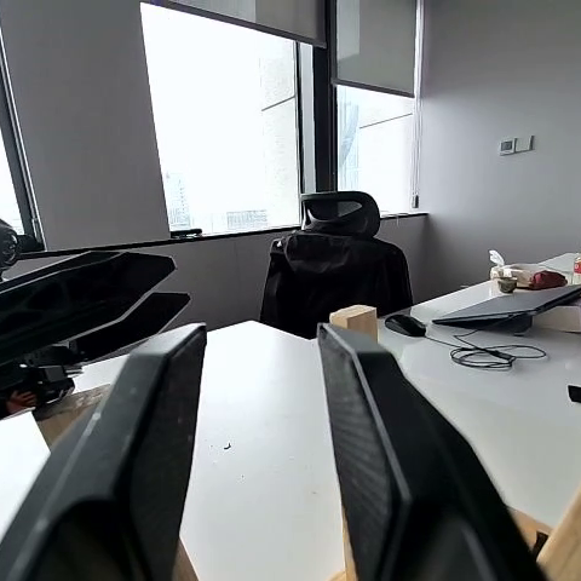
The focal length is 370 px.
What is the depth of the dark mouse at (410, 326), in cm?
83.2
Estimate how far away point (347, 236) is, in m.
1.02
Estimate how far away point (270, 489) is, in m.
0.39
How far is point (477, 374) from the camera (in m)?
0.58
